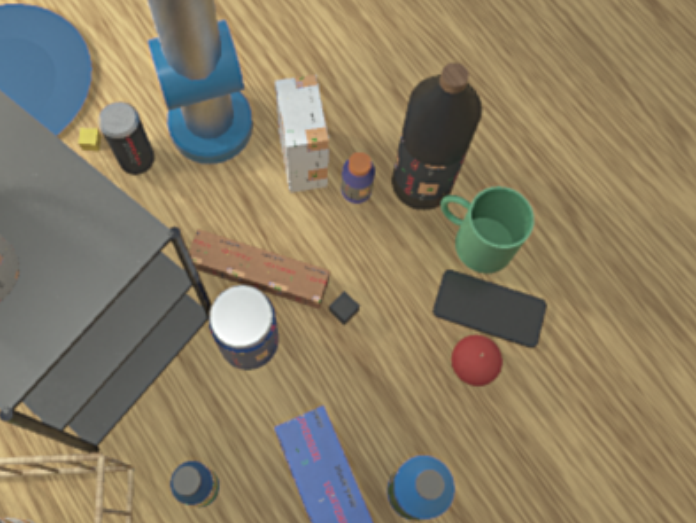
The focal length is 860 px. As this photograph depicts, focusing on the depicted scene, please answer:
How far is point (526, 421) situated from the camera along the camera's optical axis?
3.748 feet

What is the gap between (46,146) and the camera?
85.8 centimetres

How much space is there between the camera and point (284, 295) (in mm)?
1159

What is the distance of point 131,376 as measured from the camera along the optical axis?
1127 millimetres

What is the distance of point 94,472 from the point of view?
43.11 inches

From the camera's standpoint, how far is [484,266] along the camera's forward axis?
116.9cm

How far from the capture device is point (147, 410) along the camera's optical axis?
112.6cm

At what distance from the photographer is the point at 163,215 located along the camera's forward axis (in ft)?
3.949

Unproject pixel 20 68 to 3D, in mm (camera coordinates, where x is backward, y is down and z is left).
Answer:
(-1258, -290, 494)

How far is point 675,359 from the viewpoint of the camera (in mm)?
1174
